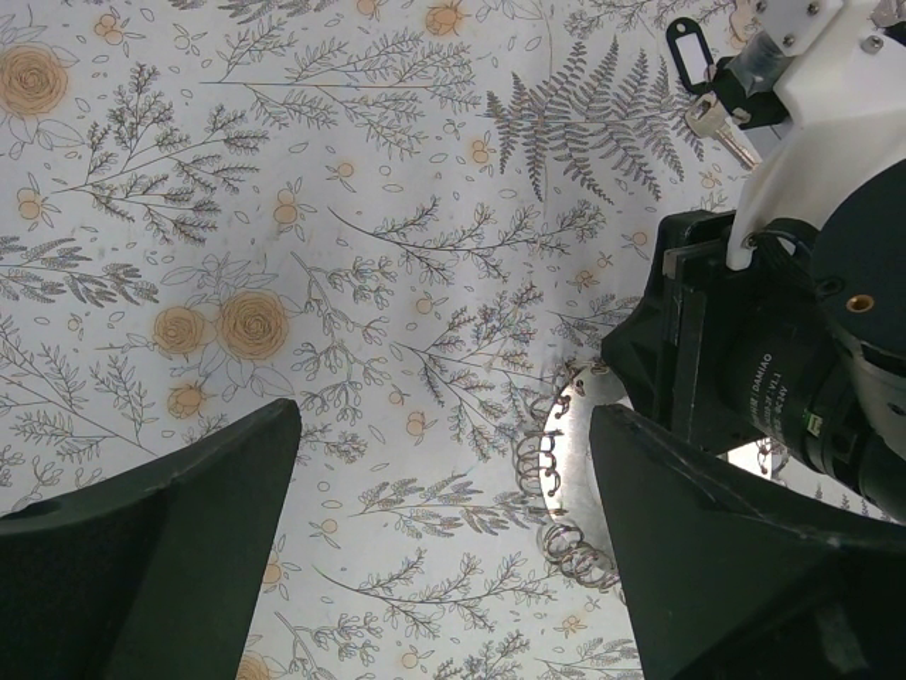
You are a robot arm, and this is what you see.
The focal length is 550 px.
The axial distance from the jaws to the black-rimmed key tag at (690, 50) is 269 mm.
